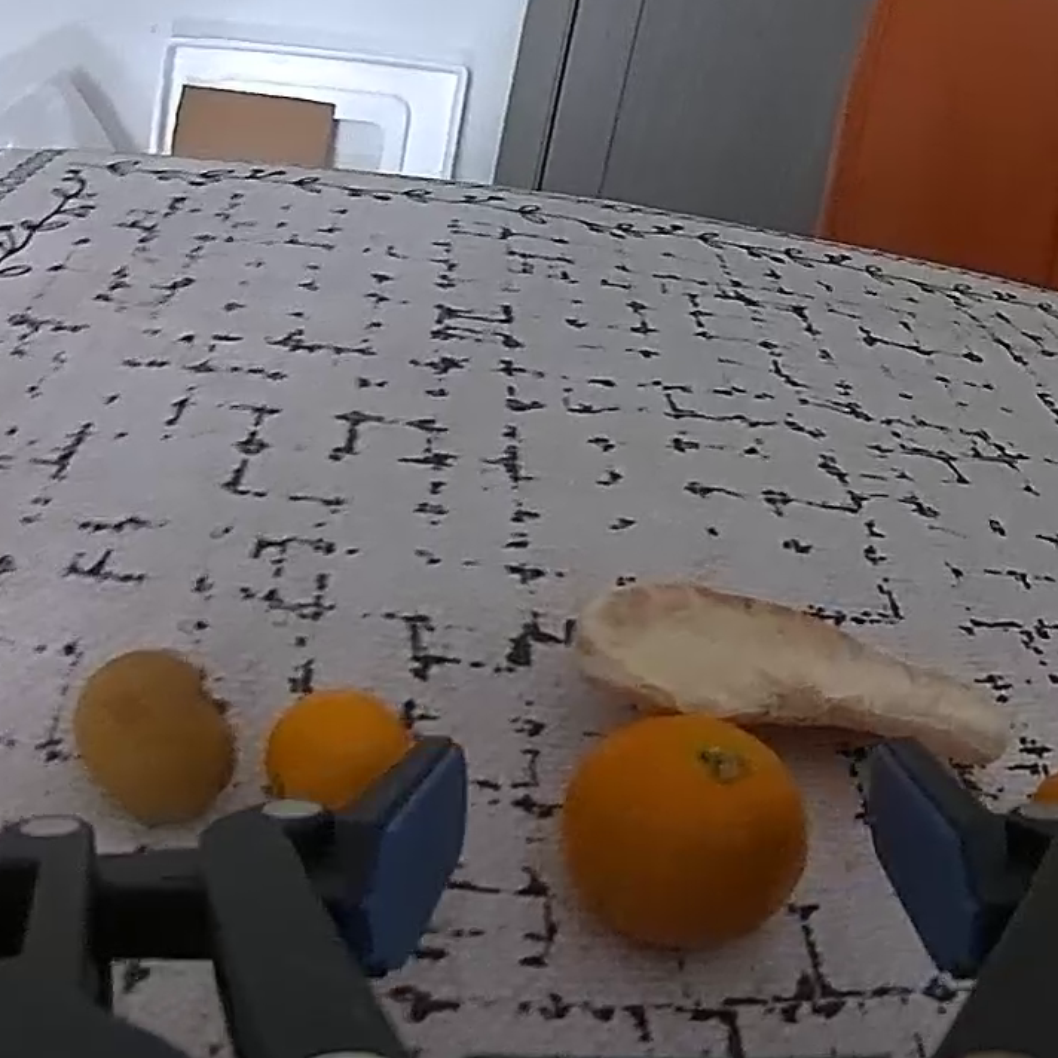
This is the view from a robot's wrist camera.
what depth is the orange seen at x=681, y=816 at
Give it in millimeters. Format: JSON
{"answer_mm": 158}

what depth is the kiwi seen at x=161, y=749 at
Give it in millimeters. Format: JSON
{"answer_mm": 154}

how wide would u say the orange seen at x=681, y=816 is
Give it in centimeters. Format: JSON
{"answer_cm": 3.7}

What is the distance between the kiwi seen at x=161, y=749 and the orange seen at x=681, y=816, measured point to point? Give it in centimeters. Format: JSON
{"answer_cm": 8.1}

